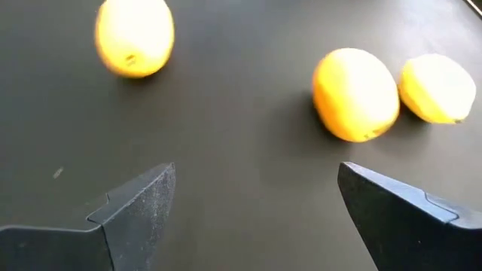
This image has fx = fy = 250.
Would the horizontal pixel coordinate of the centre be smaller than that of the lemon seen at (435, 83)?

Yes.

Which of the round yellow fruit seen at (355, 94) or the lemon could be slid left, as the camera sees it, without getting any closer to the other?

The round yellow fruit.

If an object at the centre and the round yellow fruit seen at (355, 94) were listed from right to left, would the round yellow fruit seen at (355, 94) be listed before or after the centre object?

Before.

